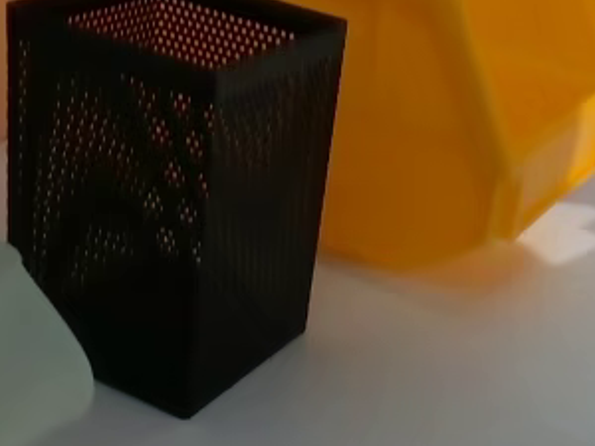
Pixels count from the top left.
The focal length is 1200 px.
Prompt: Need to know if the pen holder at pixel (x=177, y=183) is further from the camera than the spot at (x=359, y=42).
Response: no

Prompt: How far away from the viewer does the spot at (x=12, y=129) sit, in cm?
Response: 35.0

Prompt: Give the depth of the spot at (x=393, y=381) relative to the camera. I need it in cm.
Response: 38.8

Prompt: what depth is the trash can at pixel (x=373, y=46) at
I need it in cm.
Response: 41.9

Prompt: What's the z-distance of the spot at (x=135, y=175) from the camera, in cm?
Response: 33.6

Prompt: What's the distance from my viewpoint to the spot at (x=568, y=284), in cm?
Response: 46.6

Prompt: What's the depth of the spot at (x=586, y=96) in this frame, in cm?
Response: 50.5

